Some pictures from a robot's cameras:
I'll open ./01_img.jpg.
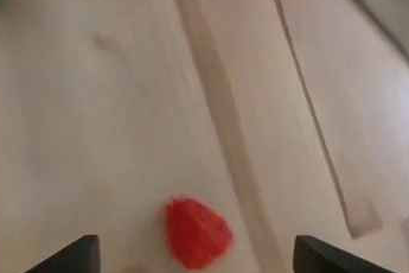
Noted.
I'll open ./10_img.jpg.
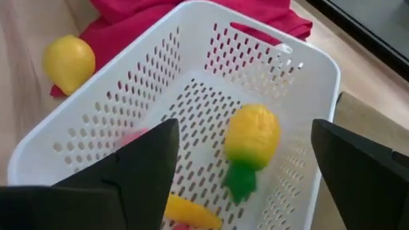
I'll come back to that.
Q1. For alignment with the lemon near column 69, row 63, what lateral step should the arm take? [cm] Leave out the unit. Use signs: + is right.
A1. -15.3

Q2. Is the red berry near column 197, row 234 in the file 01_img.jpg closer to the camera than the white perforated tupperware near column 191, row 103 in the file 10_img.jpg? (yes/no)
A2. Yes

